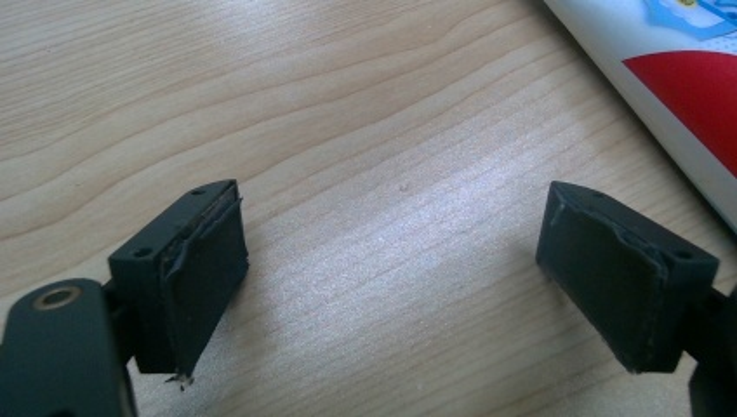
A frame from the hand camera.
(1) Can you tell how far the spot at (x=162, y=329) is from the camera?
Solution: 6.2 cm.
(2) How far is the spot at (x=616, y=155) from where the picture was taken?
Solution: 12.1 cm.
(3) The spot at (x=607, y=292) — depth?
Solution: 7.4 cm.
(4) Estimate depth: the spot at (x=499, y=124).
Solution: 12.5 cm.
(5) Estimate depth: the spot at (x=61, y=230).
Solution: 10.6 cm.
